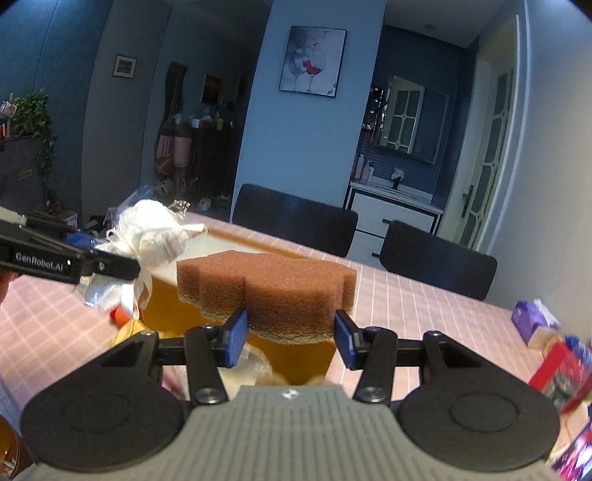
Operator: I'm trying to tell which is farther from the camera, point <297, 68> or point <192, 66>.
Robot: point <192, 66>
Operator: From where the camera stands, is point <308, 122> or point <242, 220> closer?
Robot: point <242, 220>
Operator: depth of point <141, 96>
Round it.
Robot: 2.1 m
